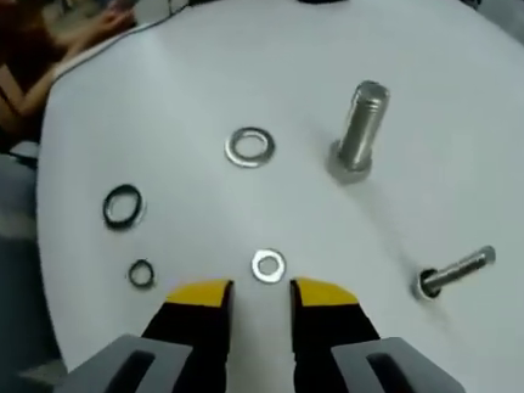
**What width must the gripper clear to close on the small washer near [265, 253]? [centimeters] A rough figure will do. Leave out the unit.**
2

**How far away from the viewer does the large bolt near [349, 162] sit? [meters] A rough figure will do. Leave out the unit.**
0.16

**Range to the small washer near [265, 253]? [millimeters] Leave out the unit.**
140

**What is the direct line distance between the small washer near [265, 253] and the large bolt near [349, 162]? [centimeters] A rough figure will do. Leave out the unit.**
8

